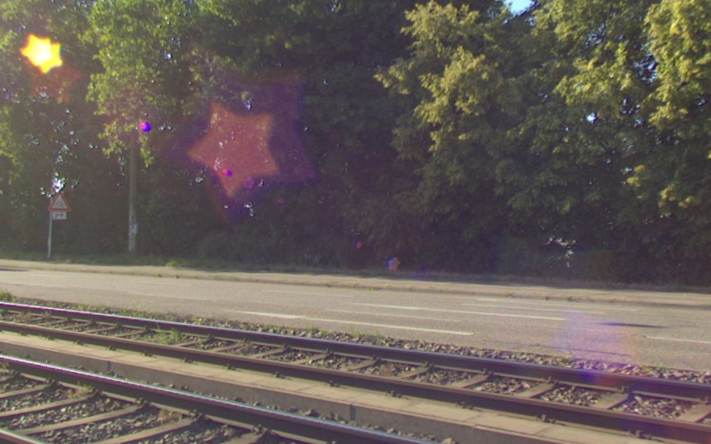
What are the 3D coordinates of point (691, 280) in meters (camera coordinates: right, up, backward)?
(8.60, -1.46, -21.29)

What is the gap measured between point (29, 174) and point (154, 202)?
1166 centimetres

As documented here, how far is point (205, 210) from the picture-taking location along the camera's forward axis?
119 ft

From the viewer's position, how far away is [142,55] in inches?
1287

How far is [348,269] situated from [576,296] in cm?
1033

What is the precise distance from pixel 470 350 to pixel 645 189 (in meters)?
12.0

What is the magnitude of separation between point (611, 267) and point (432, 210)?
218 inches

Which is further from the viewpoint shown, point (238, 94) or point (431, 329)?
point (238, 94)

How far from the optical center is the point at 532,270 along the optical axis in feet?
78.3

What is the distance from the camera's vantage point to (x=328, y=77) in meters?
28.9

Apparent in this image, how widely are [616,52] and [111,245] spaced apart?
27829 millimetres

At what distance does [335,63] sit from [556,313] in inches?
620

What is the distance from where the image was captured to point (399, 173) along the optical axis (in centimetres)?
2798

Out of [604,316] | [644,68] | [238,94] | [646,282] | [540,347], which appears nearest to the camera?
[540,347]

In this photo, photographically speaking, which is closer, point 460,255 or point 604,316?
point 604,316

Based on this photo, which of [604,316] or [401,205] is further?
[401,205]

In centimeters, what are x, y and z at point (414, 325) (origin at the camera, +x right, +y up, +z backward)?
(98, -170, -1369)

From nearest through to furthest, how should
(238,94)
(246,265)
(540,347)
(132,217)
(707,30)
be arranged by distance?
(540,347) < (707,30) < (238,94) < (246,265) < (132,217)

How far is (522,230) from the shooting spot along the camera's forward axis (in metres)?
24.2

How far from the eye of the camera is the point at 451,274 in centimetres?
2617

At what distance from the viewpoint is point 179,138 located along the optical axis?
3488cm

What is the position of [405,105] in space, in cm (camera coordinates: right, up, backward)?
(162, 370, -2633)

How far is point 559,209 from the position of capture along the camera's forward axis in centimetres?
2233
